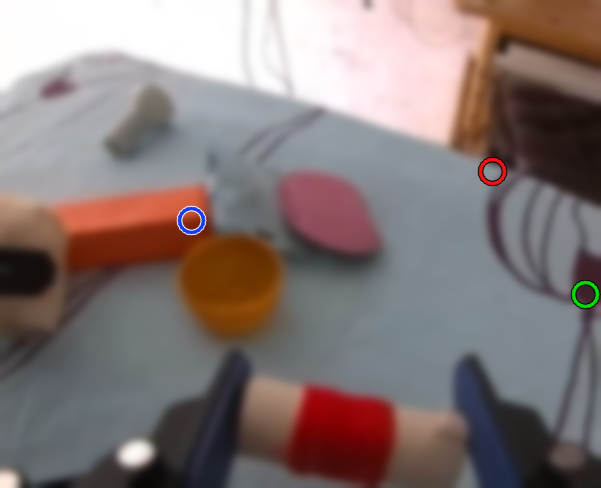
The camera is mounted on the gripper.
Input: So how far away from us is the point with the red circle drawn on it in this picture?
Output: about 27.0 centimeters
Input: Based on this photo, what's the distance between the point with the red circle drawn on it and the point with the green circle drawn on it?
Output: about 10.2 centimeters
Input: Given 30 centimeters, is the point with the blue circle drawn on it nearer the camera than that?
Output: yep
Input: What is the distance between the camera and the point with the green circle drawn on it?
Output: about 19.9 centimeters
